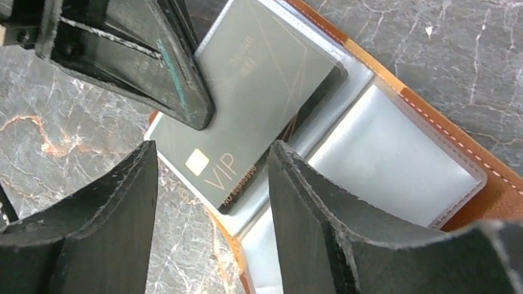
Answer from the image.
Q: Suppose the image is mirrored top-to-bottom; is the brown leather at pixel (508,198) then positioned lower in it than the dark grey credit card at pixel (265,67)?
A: no
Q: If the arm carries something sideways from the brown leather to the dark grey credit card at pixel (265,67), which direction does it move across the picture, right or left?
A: left
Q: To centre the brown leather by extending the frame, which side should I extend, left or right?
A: right
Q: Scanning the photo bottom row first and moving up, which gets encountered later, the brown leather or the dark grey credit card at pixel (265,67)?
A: the dark grey credit card
